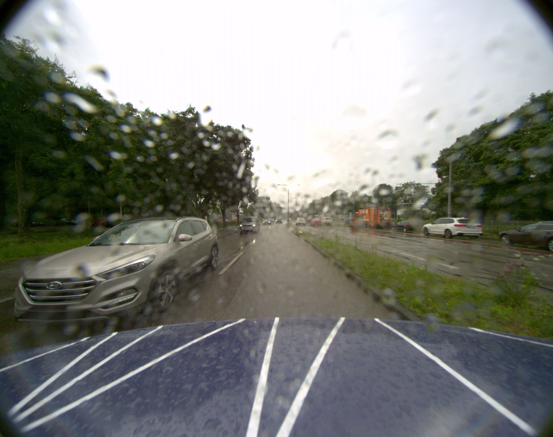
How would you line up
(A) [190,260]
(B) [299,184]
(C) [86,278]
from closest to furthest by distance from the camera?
(C) [86,278], (A) [190,260], (B) [299,184]

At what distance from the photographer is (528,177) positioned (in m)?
22.4

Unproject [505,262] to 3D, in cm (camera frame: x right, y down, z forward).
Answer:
(875, 159, 746)

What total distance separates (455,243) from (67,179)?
103ft

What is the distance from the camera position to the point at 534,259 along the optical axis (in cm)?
807

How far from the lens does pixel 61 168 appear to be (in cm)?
1299

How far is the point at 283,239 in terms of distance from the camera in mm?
14030

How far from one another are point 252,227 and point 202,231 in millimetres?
14209

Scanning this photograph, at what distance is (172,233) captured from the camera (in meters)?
4.66

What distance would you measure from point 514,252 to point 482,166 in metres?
28.6

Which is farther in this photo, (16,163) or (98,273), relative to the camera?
(16,163)

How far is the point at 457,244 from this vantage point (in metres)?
15.4

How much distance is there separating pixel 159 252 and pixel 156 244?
2.42 ft

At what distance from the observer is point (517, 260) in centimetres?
789

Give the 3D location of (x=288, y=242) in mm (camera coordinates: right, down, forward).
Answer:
(702, 1422, 12714)

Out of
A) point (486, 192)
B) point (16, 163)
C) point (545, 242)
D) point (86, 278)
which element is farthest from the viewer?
point (486, 192)

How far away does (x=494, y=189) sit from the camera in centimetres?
3074

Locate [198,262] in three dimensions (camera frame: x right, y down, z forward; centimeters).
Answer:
(-195, 102, 481)

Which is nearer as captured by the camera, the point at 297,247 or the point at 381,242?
the point at 297,247

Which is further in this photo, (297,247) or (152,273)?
(297,247)

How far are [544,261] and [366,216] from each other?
25.6 metres

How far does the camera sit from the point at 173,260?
12.1ft

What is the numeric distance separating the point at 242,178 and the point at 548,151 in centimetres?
3222
